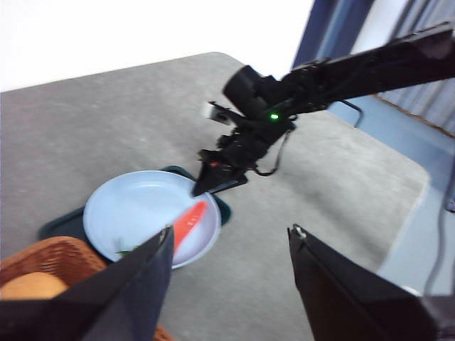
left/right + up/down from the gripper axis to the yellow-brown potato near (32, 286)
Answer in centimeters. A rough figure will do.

The in-plane displacement from the gripper axis to the yellow-brown potato near (32, 286) amounts to 21 centimeters left and 16 centimeters down.

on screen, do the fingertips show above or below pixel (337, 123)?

In the frame, the fingertips are below pixel (337, 123).

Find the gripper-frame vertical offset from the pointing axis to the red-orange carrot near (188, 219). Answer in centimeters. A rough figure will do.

The gripper's vertical error to the red-orange carrot near (188, 219), expressed in its own frame, is 20 centimeters down.

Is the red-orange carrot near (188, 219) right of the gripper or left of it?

To reach the red-orange carrot near (188, 219), the hand has to go left.

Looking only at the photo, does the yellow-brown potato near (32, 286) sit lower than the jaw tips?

Yes.

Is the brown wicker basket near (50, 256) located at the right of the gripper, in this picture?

No

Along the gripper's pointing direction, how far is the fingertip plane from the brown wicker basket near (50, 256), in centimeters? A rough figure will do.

Along the tool axis, the brown wicker basket near (50, 256) sits beyond the tool tip by 22 centimeters.

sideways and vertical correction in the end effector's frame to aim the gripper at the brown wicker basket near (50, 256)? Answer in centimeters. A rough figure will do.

Aligning the claw with the brown wicker basket near (50, 256) in the end effector's frame takes 22 centimeters left and 17 centimeters down.

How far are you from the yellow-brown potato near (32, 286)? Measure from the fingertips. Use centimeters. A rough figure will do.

The gap from the gripper tips to the yellow-brown potato near (32, 286) is around 31 centimeters.

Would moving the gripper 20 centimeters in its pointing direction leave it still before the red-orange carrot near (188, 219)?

Yes

